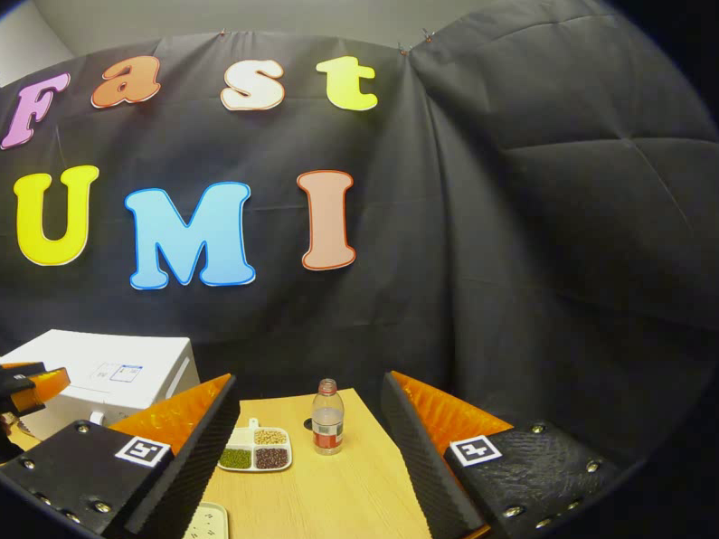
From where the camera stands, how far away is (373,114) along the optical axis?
764 mm

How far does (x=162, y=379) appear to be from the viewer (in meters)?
0.351

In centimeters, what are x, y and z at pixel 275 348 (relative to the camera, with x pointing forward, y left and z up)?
(73.6, 22.2, -24.7)

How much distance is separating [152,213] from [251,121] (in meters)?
0.384

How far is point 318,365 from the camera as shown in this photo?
2.589 feet

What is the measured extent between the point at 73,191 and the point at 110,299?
34.9cm

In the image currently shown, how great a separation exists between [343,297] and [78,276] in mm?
735

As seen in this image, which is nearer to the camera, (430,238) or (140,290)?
(140,290)

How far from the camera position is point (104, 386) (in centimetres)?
28.3

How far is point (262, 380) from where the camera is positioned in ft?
2.393

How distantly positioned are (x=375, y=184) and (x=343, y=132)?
0.195 meters

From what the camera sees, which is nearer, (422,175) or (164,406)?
(164,406)

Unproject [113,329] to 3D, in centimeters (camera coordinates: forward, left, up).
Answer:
(53.5, 62.5, -19.0)

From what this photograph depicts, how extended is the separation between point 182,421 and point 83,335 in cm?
67.6

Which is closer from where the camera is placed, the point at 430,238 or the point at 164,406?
the point at 164,406

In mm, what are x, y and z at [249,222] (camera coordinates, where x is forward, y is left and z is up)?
(676, 273, 132)

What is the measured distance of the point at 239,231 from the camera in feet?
2.192

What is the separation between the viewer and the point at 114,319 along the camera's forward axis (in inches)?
21.09

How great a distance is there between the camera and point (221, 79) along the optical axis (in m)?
0.583

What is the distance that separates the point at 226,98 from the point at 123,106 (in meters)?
0.308

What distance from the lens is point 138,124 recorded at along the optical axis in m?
0.503
